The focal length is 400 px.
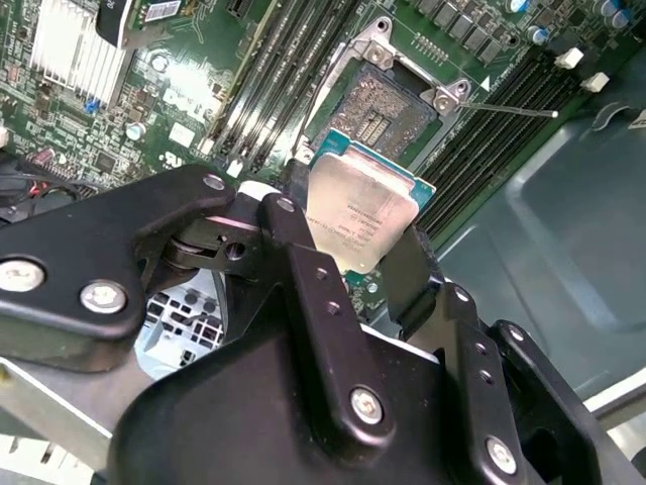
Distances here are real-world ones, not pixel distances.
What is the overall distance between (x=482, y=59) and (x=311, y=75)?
9.2cm

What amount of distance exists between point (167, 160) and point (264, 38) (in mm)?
99

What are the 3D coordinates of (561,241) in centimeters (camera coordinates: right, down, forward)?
(11.9, 0.1, 19.6)

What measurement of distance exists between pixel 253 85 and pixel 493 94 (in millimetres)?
135

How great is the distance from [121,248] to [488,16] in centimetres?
21.2

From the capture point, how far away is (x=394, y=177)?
14.4 cm

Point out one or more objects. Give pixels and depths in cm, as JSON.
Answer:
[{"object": "cpu", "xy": [362, 212], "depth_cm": 14.7}, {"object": "bare contact field", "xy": [375, 106], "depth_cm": 22.8}]

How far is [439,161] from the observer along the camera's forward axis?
244 mm

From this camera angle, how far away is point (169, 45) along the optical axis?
218 millimetres

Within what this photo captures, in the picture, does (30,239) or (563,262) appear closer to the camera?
(30,239)

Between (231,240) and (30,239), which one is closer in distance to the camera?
(30,239)

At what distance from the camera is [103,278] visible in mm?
64

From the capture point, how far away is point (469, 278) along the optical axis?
24.2 centimetres

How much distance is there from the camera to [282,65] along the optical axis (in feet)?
0.716

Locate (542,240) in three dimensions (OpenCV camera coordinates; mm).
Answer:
(115, 0, 207)

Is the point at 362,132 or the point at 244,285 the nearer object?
the point at 244,285

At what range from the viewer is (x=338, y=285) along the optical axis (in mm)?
86

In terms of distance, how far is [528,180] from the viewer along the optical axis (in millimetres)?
243
